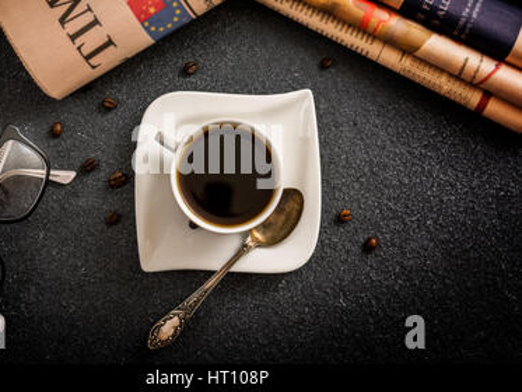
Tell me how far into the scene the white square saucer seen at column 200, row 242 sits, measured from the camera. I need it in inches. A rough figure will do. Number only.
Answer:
13
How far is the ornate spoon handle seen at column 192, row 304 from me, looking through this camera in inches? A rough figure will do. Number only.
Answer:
14
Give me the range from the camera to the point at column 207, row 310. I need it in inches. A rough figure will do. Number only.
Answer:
15
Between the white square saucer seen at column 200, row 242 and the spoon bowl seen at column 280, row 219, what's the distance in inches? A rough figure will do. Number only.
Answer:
2
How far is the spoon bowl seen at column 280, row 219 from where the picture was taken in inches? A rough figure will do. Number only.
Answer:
13
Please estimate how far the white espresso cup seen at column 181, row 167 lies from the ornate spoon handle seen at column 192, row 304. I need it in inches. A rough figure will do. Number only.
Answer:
4
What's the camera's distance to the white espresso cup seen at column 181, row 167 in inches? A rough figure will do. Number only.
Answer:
13
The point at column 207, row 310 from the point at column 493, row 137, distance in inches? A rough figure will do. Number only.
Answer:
9
